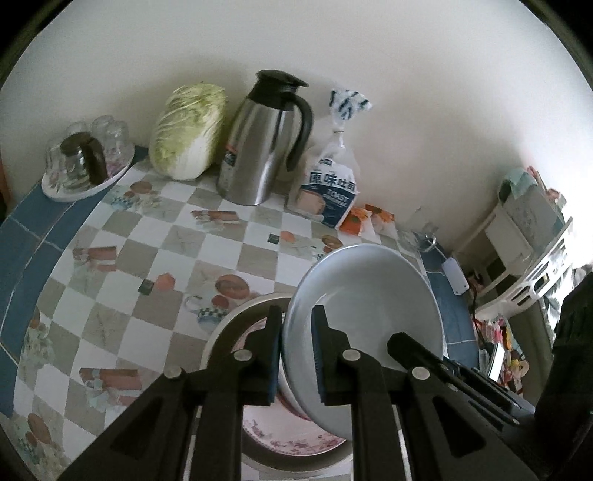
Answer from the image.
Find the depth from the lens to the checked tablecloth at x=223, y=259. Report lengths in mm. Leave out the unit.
362
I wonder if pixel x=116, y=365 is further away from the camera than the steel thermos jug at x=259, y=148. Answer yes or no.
No.
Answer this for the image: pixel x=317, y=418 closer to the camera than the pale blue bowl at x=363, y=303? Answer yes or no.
Yes.
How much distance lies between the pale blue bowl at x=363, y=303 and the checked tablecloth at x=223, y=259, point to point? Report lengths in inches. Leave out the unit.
10.4
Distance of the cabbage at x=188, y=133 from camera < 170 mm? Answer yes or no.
No.
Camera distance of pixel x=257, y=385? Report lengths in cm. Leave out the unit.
6.9
